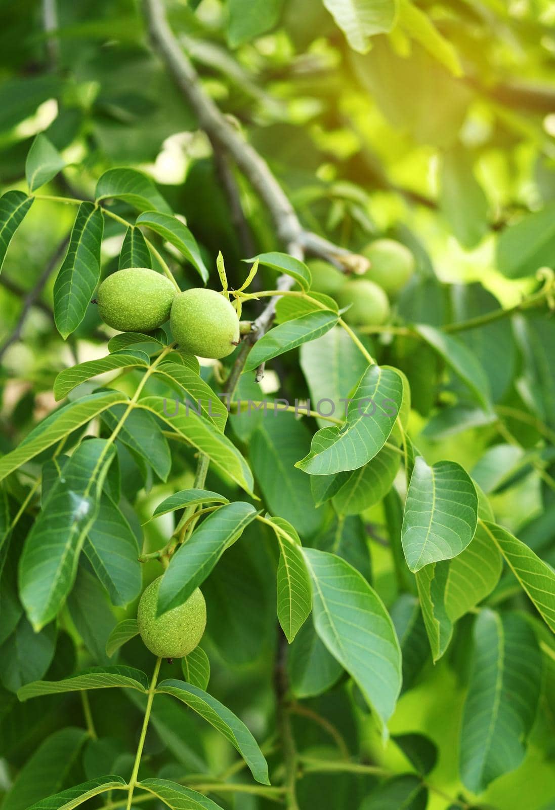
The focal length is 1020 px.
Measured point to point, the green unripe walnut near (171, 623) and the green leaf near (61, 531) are 9.7 centimetres apart.
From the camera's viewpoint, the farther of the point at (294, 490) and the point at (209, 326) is the point at (294, 490).
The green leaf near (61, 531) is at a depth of 55.5 centimetres.
